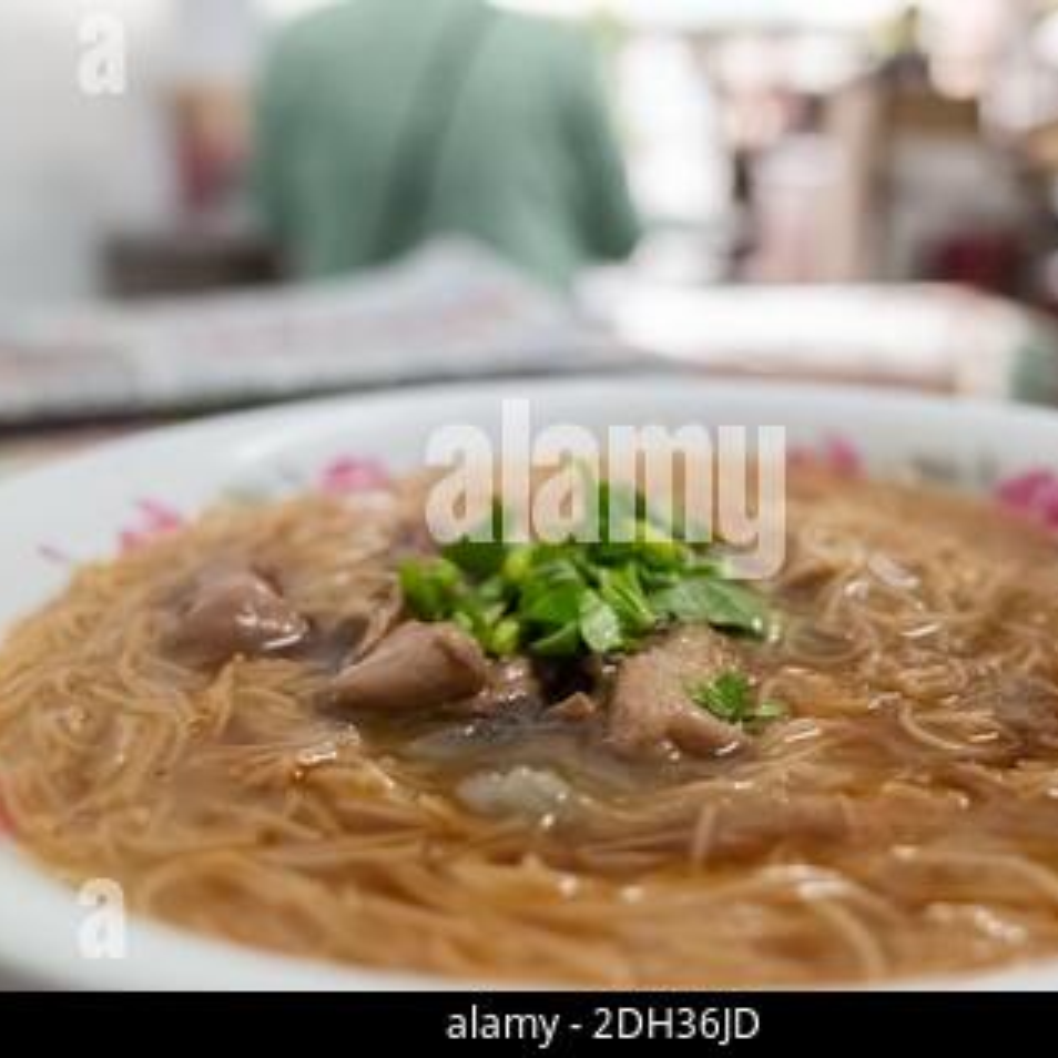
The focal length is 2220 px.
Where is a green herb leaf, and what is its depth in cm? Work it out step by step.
Pixel: (733, 700)
Edges: (693, 687), (783, 713)
Span in pixels = √((783 - 693)² + (713 - 687)²) = 94 px
Real span ≈ 1.1 cm
Depth = focal length · real span / span in pixels = 2220 · 1.1 / 94 = 26.0 cm
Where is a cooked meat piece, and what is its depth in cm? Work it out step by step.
Pixel: (414, 670)
Edges: (327, 693), (484, 653)
Span in pixels = √((484 - 327)² + (693 - 653)²) = 162 px
Real span ≈ 1.9 cm
Depth = focal length · real span / span in pixels = 2220 · 1.9 / 162 = 26.0 cm
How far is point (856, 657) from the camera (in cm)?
29.0
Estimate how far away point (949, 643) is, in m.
0.29
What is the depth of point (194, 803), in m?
0.25
